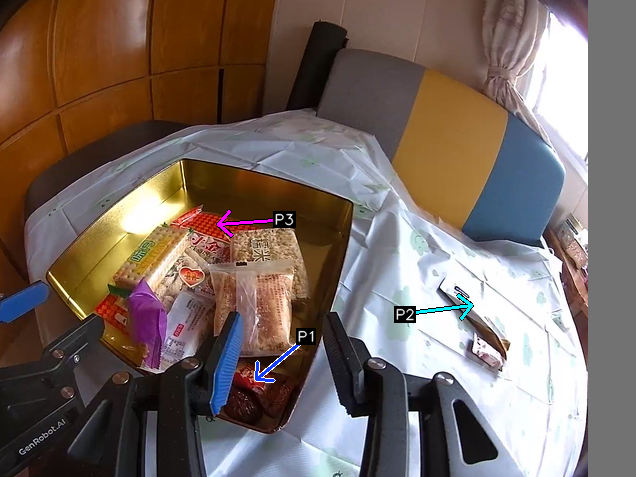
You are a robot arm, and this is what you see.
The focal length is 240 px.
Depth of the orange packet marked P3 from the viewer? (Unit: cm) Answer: Its depth is about 29.9 centimetres.
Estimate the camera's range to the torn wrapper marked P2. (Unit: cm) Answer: Close to 26.1 centimetres.
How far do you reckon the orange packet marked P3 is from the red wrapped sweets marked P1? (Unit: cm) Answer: It comes to 20.3 centimetres.
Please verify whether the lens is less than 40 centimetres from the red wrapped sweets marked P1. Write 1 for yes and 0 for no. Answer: 1
